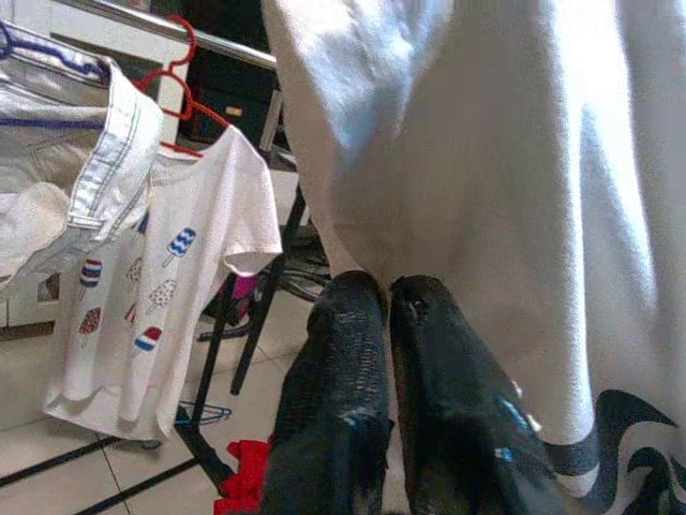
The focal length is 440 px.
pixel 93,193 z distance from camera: 468 mm
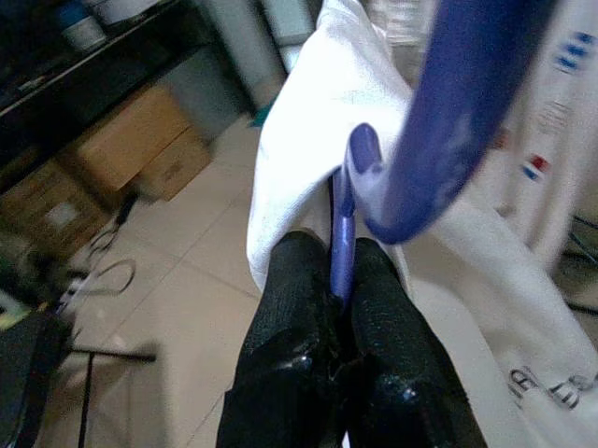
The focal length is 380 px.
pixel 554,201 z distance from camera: 656 mm
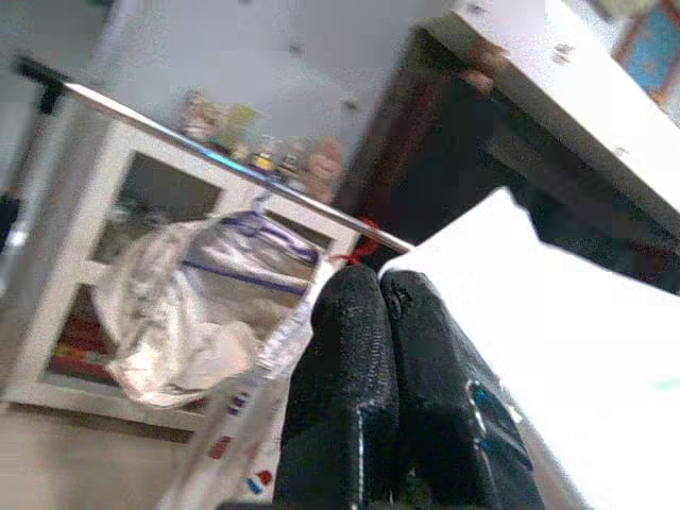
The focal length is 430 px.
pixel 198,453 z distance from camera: 811 mm
